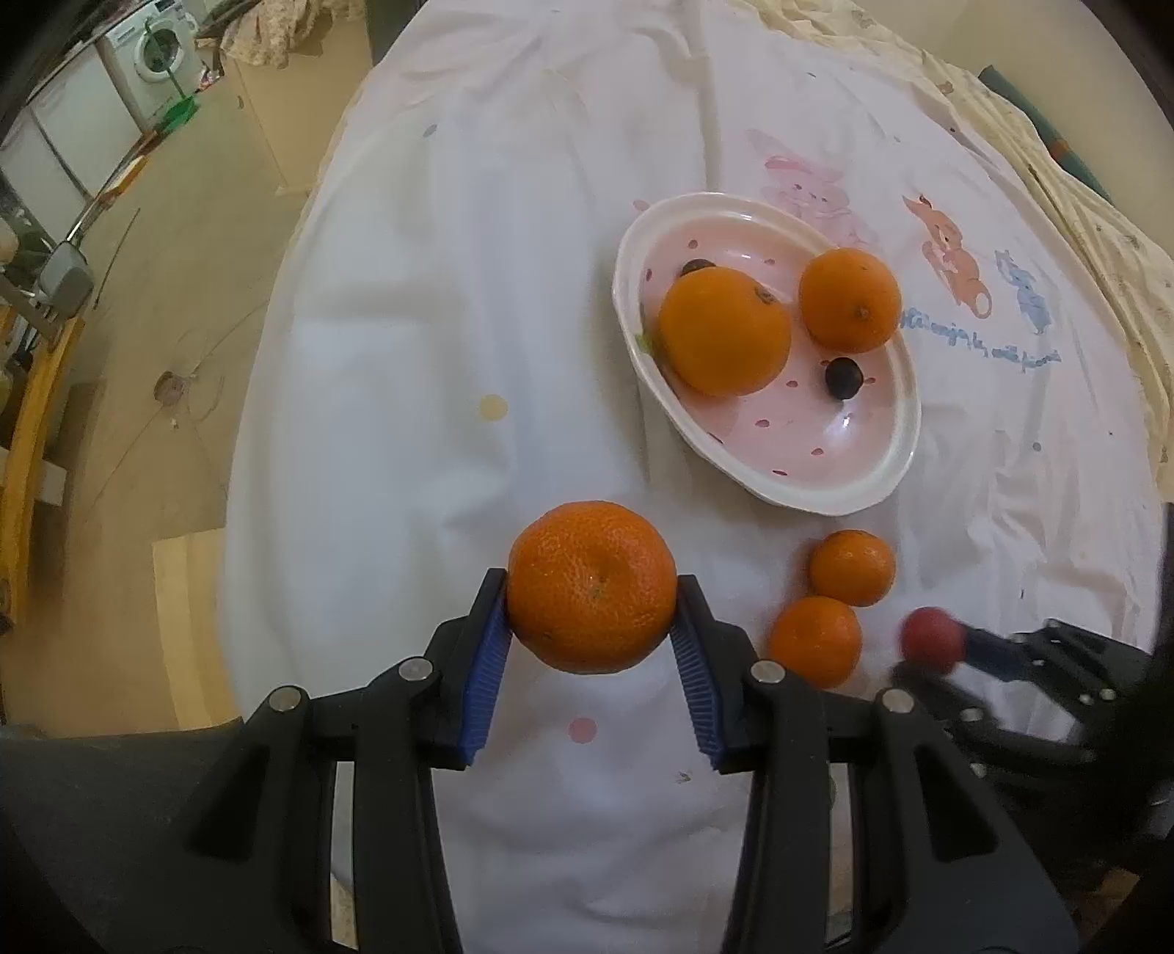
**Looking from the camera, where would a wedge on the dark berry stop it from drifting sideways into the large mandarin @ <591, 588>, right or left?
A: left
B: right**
A

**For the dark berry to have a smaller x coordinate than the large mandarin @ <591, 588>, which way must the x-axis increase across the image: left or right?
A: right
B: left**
B

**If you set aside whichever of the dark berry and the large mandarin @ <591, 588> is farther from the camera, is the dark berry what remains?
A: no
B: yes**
A

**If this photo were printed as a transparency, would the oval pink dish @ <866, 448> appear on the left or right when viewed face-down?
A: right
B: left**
B

